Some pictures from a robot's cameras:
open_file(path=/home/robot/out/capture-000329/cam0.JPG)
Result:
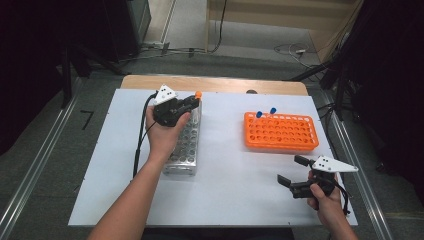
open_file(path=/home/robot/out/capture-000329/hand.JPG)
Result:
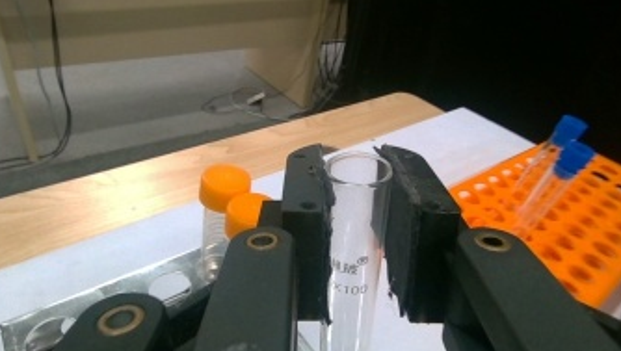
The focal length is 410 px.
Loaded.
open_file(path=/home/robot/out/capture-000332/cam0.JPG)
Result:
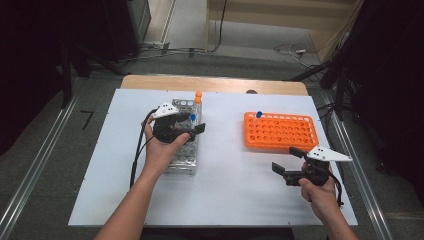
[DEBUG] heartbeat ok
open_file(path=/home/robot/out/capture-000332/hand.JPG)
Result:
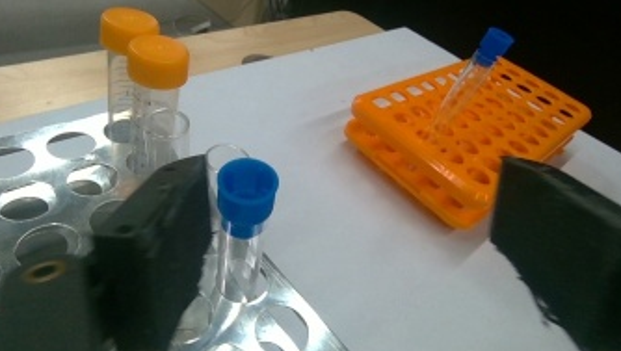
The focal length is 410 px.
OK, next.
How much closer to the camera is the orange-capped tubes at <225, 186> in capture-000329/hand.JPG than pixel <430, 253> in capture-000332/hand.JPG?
11.5cm
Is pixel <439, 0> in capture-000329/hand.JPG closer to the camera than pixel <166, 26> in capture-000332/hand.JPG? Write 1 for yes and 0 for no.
1
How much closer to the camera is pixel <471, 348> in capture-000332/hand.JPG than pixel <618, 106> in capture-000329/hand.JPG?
69.6cm
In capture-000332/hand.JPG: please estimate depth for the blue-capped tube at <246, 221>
Roughly 9.1cm
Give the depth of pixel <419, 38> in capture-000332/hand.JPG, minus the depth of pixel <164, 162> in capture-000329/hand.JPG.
14.7cm
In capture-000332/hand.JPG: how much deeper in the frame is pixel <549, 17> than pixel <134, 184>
Roughly 79.6cm
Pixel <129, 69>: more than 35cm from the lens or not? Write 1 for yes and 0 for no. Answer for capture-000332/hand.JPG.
0
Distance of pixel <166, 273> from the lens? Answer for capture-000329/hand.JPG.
Roughly 18.9cm
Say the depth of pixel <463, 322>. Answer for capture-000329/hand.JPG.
Roughly 7.4cm
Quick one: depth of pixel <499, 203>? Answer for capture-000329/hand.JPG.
Roughly 32.0cm
